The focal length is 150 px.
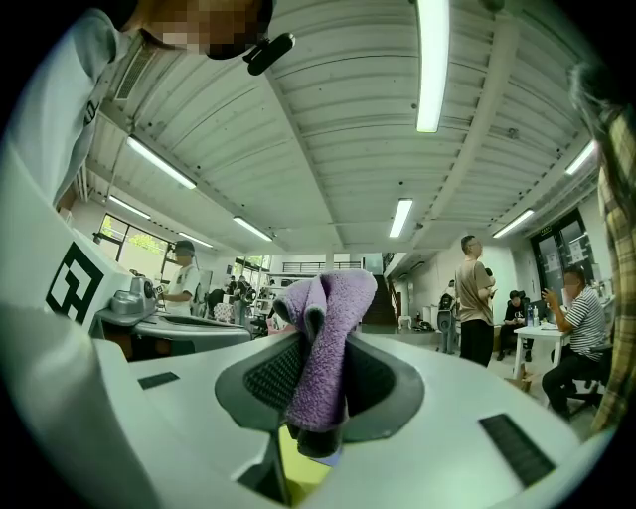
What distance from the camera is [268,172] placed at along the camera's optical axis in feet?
7.577

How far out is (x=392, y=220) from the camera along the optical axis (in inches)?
133.90

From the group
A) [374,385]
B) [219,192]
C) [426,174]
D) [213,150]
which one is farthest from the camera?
[219,192]

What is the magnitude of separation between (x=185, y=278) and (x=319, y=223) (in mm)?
3086

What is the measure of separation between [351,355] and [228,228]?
15.571 ft

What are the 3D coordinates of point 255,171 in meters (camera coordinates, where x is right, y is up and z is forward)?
(-1.141, 1.497, 2.274)

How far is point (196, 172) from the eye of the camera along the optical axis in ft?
6.956

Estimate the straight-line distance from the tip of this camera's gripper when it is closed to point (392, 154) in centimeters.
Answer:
254.7

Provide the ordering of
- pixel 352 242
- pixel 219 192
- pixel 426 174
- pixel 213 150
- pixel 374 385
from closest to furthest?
1. pixel 374 385
2. pixel 213 150
3. pixel 426 174
4. pixel 219 192
5. pixel 352 242

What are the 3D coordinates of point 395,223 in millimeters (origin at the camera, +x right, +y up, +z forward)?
(1431, 670, 2713)

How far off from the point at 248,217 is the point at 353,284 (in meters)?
4.155

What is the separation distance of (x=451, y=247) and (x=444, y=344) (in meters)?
2.795

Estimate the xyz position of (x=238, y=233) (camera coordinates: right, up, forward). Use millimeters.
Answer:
(-2527, 739, 4160)

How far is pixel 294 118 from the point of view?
144.4cm

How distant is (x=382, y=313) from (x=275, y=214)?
5.270 metres

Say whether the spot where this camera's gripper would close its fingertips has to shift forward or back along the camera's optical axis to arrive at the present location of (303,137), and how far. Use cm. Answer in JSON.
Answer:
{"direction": "forward", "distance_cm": 160.9}

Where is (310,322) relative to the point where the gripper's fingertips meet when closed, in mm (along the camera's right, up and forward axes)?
(0, 9, -11)

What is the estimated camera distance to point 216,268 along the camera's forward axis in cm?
503.8

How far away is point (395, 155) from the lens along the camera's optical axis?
1.830m

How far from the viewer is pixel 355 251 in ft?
15.886

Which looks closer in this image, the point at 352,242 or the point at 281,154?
the point at 281,154

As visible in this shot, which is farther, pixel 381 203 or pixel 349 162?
pixel 381 203

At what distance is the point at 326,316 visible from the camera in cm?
9.6

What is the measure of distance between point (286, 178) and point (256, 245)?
3.145 meters

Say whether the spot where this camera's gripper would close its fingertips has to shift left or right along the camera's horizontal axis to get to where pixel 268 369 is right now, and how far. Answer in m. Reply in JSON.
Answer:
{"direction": "left", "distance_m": 0.020}

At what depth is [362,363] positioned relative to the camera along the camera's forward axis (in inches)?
2.89

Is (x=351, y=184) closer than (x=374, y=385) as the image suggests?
No
